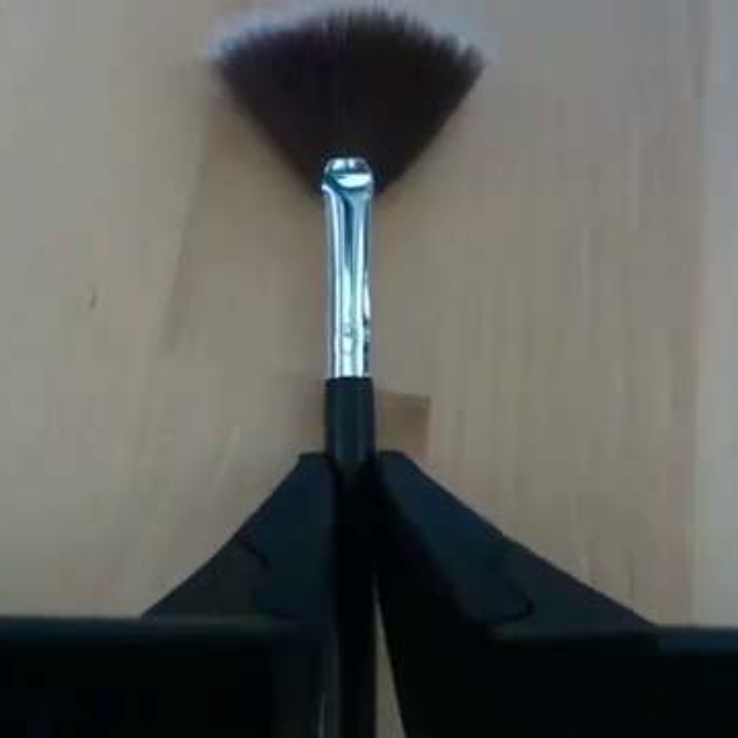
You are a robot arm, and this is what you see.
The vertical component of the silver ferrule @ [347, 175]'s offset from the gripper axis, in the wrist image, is 5.0 centimeters up.
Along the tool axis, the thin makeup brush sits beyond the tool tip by 1.1 centimeters.
